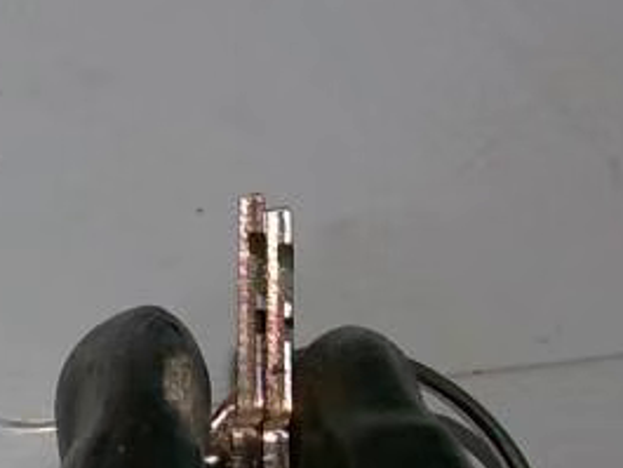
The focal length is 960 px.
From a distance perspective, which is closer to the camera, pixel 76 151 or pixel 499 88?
pixel 76 151

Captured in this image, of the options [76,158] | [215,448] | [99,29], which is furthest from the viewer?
[99,29]

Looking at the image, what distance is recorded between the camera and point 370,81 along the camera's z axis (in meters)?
0.166

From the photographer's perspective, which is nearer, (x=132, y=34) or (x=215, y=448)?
(x=215, y=448)

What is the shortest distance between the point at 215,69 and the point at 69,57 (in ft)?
0.079

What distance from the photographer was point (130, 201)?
134 mm

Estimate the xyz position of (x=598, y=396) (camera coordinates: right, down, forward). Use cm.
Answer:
(3.7, 2.1, 12.8)

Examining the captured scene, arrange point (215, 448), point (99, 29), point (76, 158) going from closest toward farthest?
point (215, 448)
point (76, 158)
point (99, 29)

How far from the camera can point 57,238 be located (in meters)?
0.126

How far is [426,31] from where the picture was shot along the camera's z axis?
7.12 inches

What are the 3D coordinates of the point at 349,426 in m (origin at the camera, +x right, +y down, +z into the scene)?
(0.003, 0.017, 0.084)

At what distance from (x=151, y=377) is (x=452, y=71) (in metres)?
0.101

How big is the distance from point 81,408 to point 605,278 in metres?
0.084

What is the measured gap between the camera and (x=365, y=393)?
3.59 inches

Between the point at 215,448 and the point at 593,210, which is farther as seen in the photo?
the point at 593,210

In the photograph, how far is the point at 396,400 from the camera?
0.294 ft

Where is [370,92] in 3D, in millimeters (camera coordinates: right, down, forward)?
(9, -23, 164)

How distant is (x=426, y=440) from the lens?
7.9 centimetres

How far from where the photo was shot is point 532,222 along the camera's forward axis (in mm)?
149

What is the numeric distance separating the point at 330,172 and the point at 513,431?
0.049m

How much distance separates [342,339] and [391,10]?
3.80 inches

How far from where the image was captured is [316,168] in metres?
0.147

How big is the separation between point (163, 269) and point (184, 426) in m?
0.045
